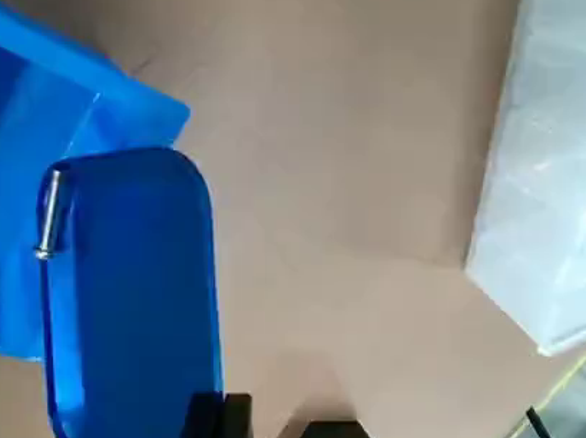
What's the depth to the long screw @ 50,212 (centimetres)?
16.5 centimeters
the camera and point 274,181 less than 19 centimeters apart? Answer yes or no.
no
Which has the larger depth value, point 128,16 or the small parts tray @ 132,304?
point 128,16
From where the camera stands, is point 0,3 or point 254,272 closer?
point 0,3
Now find how far the small parts tray @ 132,304 is from the long screw @ 50,212. Use centimetres.
3.8 centimeters
